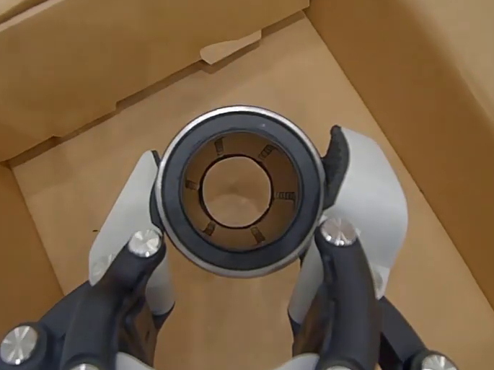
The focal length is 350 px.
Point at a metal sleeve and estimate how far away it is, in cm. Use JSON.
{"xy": [282, 236], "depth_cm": 10.4}
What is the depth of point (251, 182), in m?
0.190
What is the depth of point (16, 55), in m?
0.151
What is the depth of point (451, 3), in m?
0.122
